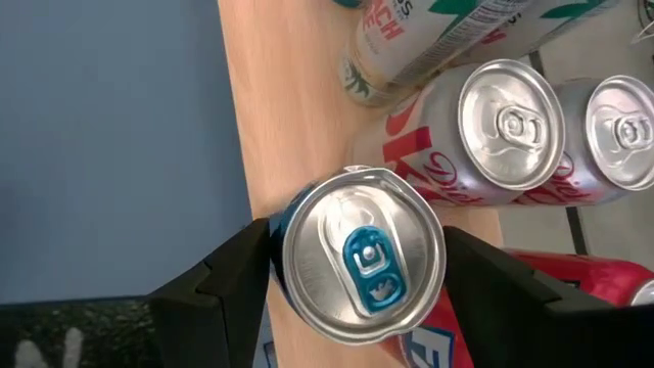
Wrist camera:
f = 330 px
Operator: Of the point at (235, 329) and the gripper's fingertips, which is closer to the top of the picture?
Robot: The gripper's fingertips.
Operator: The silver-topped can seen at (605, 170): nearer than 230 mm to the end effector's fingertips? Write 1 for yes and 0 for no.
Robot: 1
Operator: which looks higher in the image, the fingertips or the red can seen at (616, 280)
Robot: The fingertips.
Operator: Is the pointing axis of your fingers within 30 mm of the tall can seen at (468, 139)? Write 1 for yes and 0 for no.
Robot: 0
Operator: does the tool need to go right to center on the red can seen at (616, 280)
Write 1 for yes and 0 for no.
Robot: 1
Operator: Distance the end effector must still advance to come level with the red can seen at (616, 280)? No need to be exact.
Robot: Approximately 33 mm.
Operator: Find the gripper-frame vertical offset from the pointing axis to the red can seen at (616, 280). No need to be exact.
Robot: 40 mm down.
